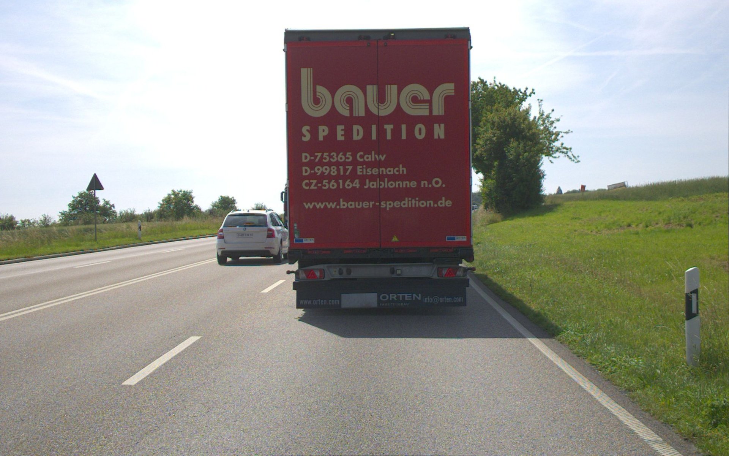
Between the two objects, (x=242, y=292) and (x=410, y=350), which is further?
(x=242, y=292)

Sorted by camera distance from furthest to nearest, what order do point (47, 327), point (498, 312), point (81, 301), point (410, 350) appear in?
point (81, 301), point (498, 312), point (47, 327), point (410, 350)

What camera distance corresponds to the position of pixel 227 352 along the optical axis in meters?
13.6

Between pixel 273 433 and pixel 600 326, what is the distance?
6.59m

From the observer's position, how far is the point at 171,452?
8221mm

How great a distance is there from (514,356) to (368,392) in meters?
2.96

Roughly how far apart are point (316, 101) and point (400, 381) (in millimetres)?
6951

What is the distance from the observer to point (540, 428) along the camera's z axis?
9.12 metres

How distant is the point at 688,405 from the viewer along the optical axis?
9559mm

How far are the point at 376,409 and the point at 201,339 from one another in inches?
210

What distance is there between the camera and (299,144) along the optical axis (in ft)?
57.3

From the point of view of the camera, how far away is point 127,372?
12031 millimetres

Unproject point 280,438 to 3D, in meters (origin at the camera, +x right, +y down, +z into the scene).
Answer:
(-0.54, 1.41, 8.60)

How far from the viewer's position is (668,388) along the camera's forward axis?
10369 mm

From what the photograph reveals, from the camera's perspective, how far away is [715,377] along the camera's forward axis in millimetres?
11200

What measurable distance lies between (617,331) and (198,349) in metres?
4.74

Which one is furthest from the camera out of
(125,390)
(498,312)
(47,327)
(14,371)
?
(498,312)

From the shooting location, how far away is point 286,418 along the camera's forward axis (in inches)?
364

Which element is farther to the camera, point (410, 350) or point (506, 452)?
point (410, 350)

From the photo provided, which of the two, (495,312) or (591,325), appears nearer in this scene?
(591,325)

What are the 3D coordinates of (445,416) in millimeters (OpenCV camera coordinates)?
(610, 1403, 9533)

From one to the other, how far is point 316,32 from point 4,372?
7.18 m

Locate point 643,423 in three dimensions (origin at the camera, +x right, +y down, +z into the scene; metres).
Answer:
(2.00, 1.41, 9.23)
